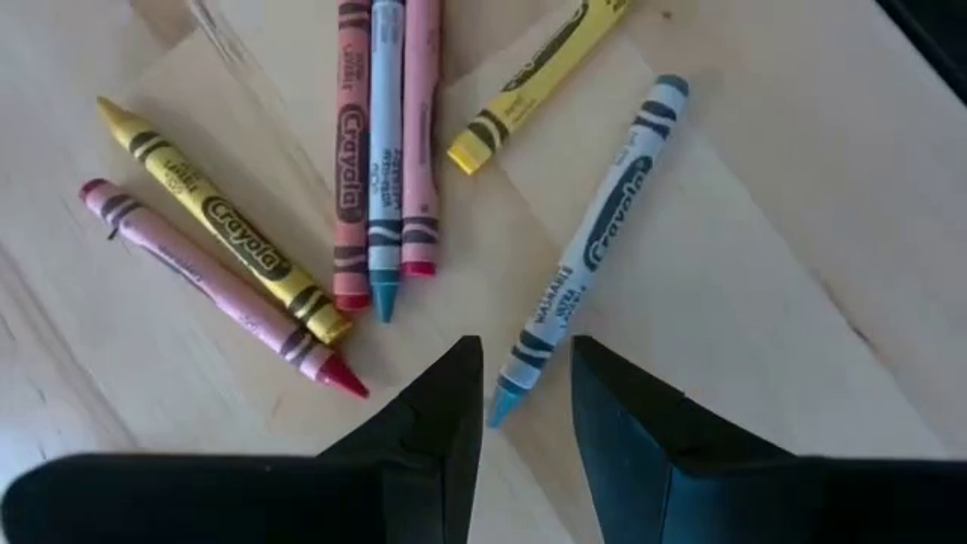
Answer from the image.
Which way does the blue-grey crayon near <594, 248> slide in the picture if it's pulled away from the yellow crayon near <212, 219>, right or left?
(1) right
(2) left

1

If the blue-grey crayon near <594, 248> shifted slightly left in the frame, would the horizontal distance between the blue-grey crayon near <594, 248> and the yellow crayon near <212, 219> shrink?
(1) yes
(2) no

1

